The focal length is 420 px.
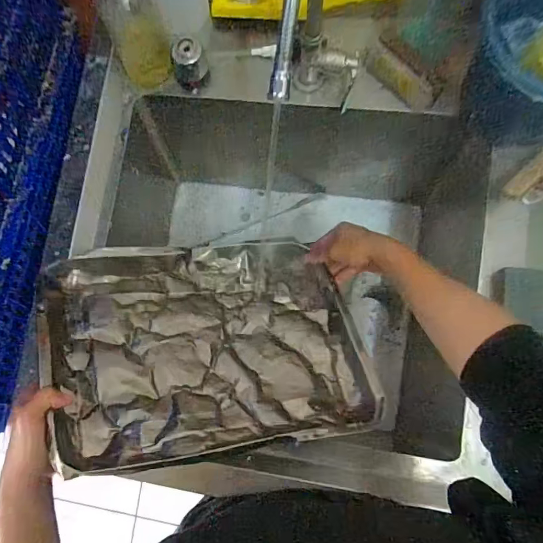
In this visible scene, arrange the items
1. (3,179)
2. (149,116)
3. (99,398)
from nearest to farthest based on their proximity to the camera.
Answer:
1. (99,398)
2. (3,179)
3. (149,116)

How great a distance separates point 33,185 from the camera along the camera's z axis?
530 millimetres

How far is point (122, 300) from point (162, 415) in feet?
0.542

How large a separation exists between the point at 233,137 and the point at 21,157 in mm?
406

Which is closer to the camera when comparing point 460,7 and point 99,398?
point 99,398

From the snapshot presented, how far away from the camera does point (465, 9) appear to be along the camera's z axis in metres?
0.566

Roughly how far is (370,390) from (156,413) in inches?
10.53

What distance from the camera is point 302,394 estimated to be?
1.660ft

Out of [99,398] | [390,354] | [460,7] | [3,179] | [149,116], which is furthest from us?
[390,354]

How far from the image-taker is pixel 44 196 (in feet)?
1.821

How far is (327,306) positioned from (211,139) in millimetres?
423

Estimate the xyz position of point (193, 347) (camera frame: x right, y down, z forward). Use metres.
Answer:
(-0.098, 0.097, 0.503)

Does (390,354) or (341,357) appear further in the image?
(390,354)

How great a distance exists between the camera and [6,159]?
0.478 m

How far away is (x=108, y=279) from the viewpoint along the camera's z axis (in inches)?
21.02

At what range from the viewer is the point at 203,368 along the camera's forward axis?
19.25 inches

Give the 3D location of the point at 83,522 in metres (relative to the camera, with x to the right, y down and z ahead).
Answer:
(-0.575, 0.770, 1.119)

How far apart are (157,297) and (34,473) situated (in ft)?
0.846

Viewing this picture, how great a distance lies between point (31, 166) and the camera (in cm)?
52.6

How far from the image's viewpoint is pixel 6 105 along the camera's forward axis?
18.73 inches

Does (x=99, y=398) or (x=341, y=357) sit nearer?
(x=99, y=398)

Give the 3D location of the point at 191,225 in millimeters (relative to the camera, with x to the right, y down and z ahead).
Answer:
(-177, -92, 902)

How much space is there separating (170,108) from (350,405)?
591 mm
